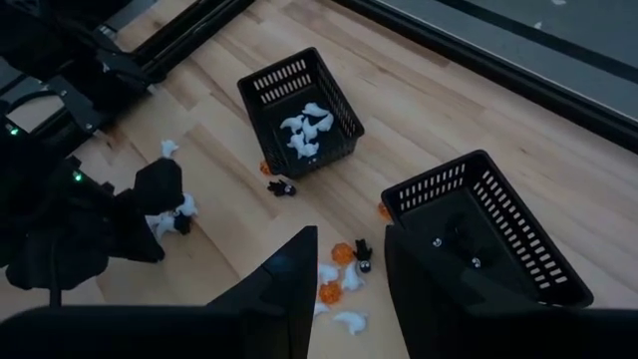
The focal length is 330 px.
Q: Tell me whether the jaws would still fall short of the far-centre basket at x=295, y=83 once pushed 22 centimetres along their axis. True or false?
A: true
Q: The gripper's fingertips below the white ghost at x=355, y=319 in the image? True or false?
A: false
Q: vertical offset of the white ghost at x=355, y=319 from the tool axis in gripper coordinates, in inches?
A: down: 7.3 inches
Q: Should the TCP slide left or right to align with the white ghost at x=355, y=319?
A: right
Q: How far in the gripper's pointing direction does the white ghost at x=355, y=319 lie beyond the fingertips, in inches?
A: ~6.2 inches
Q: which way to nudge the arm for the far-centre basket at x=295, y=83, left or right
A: left
